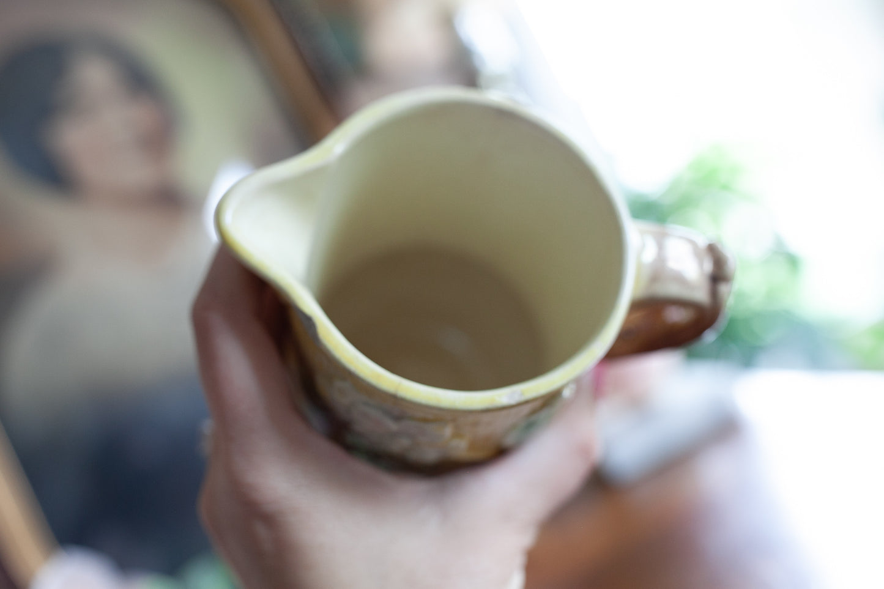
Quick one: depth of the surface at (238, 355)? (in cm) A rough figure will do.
25
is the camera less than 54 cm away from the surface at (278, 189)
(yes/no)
yes
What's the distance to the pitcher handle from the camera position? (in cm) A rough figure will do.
24
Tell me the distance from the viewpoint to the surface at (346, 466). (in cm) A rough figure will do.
25
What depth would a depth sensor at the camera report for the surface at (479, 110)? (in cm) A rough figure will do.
24
